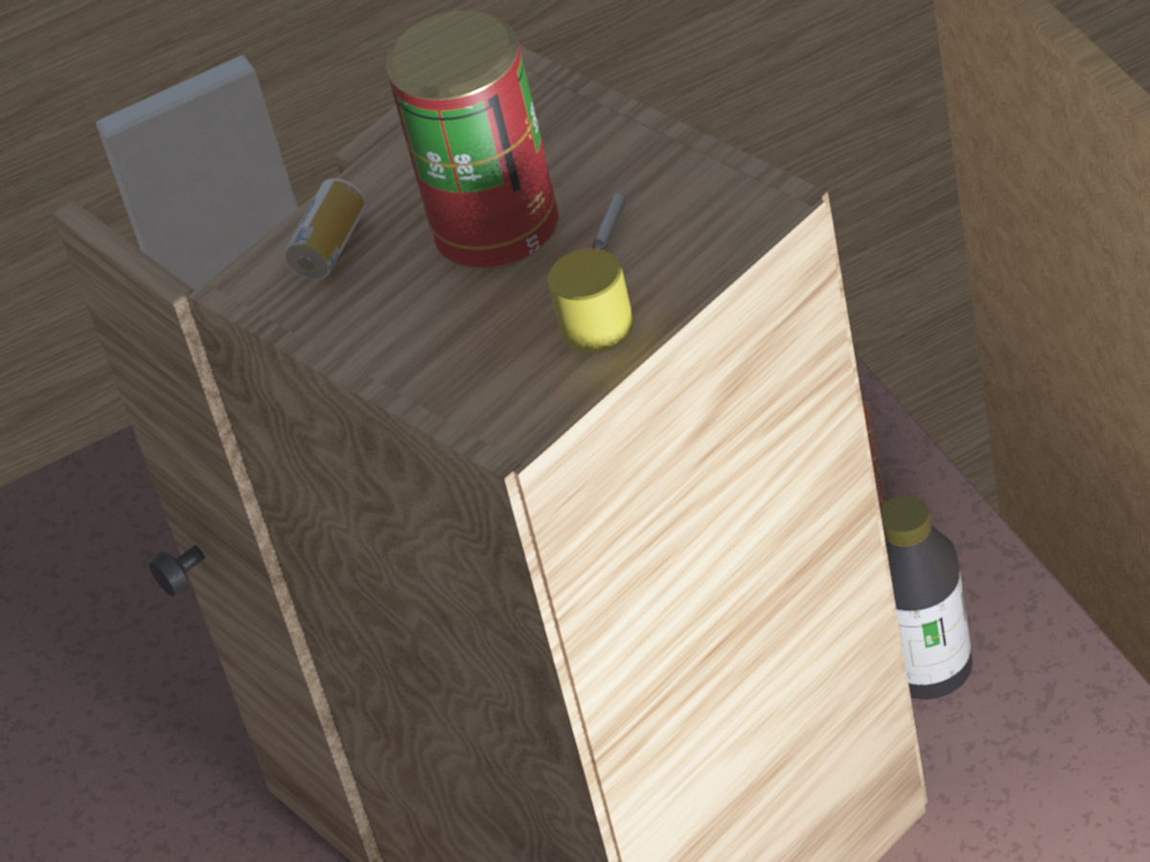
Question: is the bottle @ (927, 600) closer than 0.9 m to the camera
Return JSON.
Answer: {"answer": false}

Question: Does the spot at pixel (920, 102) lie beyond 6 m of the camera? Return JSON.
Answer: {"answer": false}

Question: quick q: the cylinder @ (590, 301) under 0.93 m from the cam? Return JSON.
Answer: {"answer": false}

